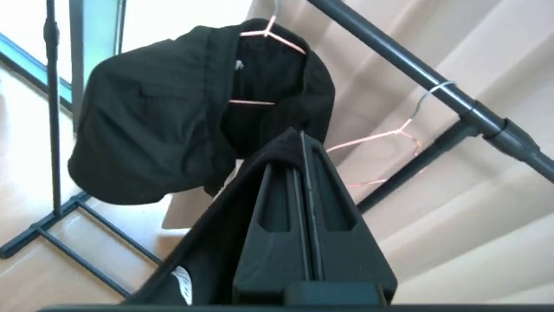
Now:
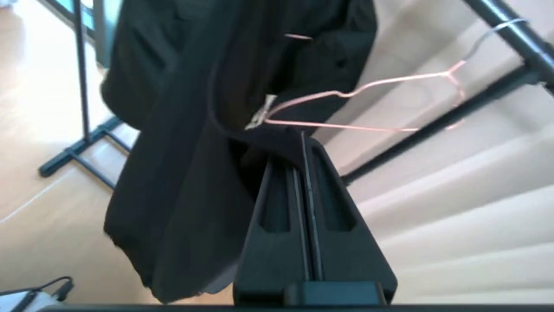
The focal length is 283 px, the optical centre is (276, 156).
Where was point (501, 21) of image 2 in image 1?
[434, 84]
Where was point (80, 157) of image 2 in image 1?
[47, 232]
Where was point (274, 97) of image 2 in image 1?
[243, 161]
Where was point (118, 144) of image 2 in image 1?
[91, 215]
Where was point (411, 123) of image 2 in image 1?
[384, 174]
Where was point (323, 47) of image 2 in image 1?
[285, 111]
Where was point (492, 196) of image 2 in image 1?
[471, 241]
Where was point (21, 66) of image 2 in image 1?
out of view
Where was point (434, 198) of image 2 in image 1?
[416, 248]
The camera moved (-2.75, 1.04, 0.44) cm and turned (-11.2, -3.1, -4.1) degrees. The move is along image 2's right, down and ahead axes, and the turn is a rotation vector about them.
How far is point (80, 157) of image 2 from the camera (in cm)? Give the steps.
Match in image 1: (47, 232)
Lens distortion: too large to triangulate
Depth ≈ 112.5 cm
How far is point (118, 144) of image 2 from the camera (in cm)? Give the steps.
Match in image 1: (91, 215)
Lens distortion: small
Without the rotation = (91, 215) rotated by (11.2, 3.1, 4.1) degrees = (113, 146)
Shift in x = 113 − 118 = -5 px, too small to triangulate
Depth ≈ 122.9 cm
